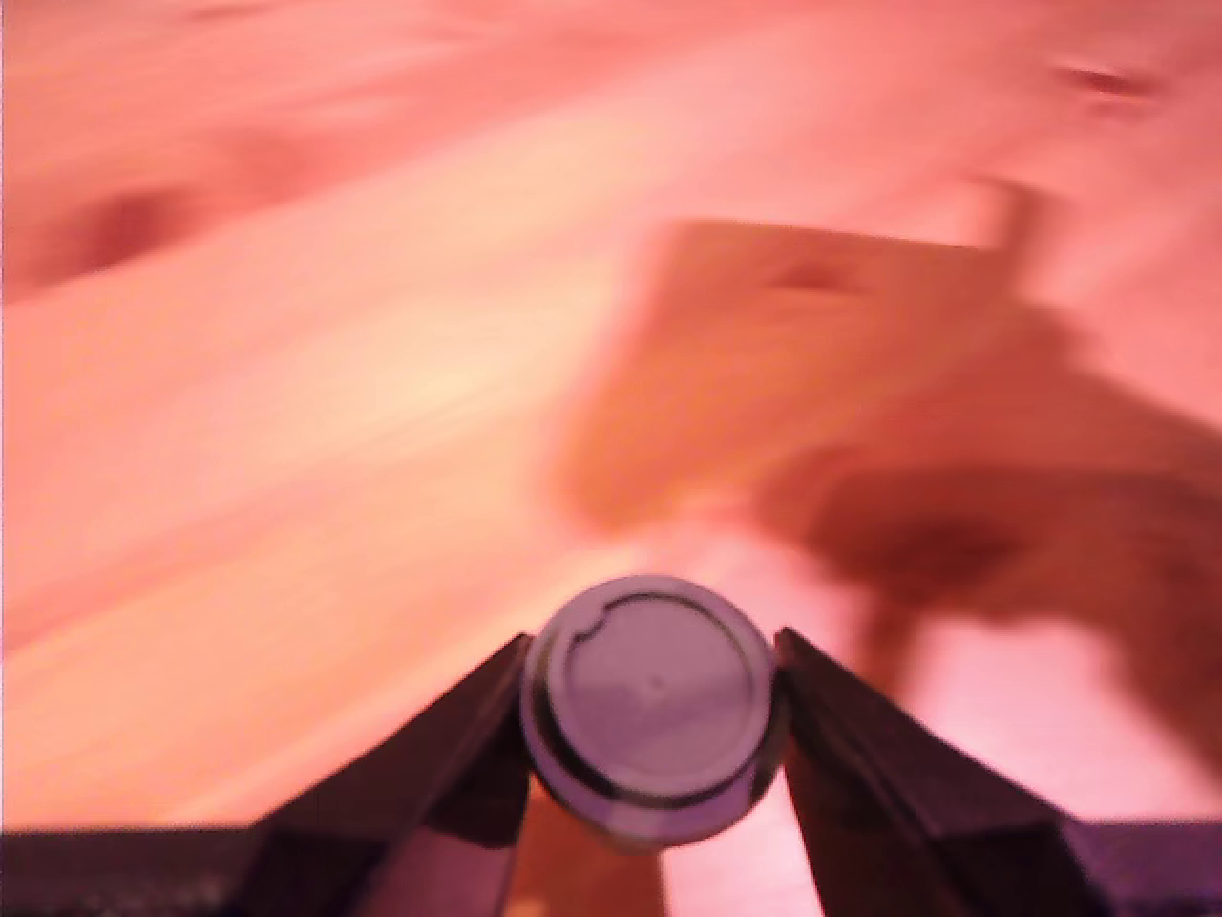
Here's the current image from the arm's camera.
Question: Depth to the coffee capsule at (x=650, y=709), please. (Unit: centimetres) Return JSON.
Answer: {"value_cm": 10.8}

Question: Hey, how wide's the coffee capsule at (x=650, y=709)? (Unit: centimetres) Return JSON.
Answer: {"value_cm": 3.2}

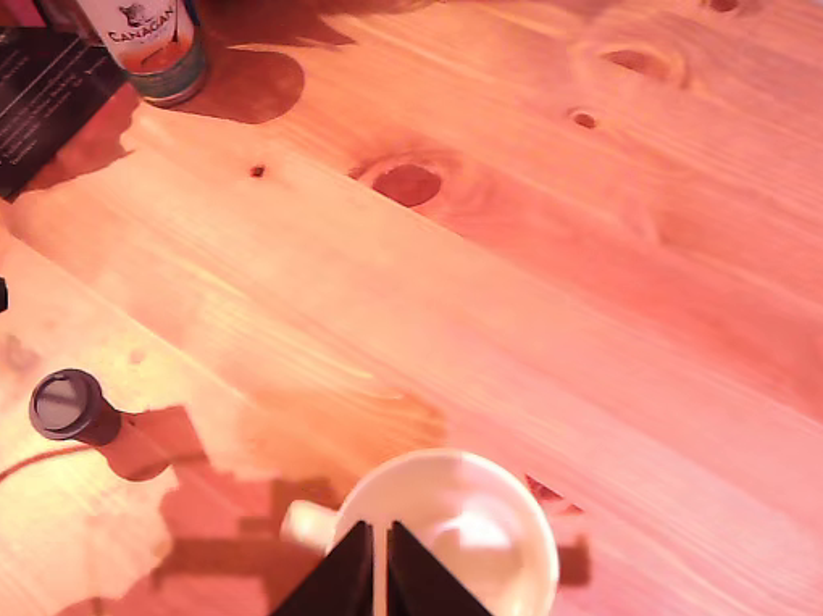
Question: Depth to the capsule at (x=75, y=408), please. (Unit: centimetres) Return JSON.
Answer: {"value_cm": 35.5}

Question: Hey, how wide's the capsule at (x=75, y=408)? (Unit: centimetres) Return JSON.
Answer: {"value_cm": 4.5}

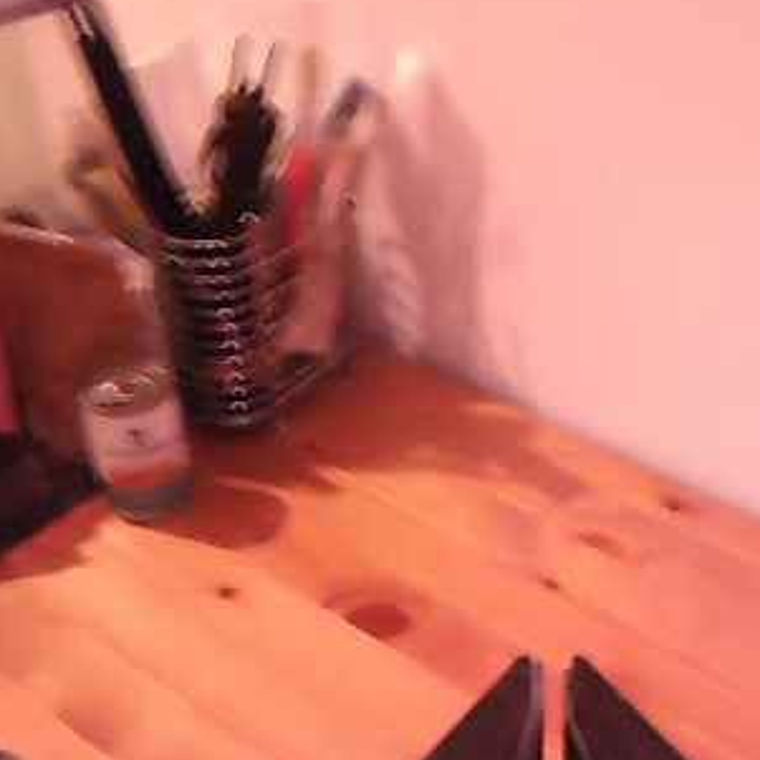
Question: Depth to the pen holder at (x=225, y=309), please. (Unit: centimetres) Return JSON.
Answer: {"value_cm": 72.3}

